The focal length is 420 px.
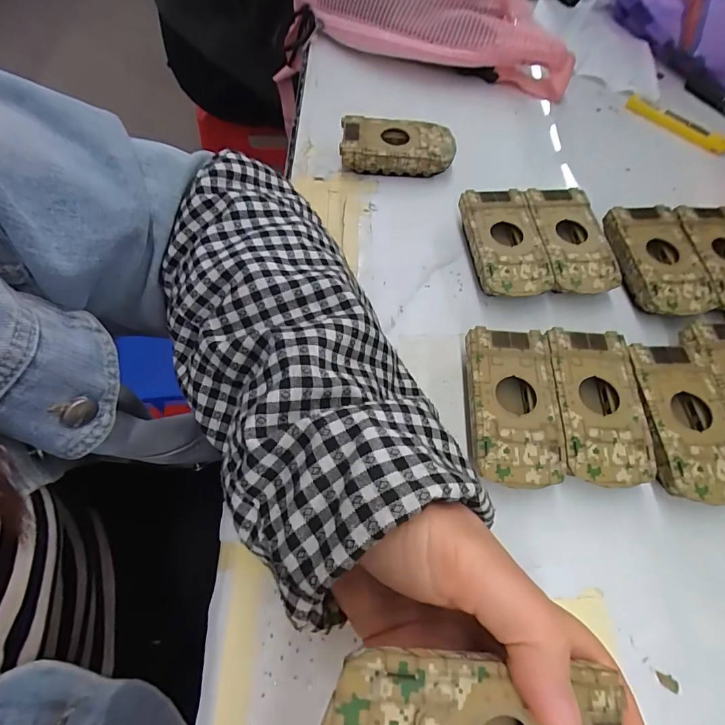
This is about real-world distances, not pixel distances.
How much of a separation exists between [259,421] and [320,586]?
0.209 feet

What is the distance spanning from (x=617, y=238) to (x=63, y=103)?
0.36 m

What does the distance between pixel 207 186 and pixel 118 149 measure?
0.05m

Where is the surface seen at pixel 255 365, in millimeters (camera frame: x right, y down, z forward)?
(-51, 1, 199)

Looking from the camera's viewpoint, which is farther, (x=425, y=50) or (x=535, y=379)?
(x=425, y=50)

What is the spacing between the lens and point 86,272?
0.697ft

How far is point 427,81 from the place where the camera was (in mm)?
442

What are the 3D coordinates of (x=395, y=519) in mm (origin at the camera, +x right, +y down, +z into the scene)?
(11, 50, 133)

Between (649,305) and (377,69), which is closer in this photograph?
(649,305)

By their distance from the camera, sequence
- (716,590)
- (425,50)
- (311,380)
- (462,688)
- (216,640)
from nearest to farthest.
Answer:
(462,688), (311,380), (216,640), (716,590), (425,50)

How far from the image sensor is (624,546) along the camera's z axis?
0.765ft

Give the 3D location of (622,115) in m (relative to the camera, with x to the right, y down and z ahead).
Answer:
(0.270, -0.256, 0.433)

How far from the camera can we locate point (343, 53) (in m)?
0.45

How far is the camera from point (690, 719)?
19.9 cm

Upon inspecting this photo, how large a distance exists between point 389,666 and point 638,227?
0.34 meters

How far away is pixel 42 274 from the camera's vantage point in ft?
0.65

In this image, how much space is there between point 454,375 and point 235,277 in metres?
0.15

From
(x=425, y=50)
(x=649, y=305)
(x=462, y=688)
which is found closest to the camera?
(x=462, y=688)

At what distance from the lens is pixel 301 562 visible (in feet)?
0.47

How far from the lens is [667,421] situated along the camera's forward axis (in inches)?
9.65

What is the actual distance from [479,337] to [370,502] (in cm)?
15.7

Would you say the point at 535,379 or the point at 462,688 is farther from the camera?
the point at 535,379

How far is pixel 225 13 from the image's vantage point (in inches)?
22.70
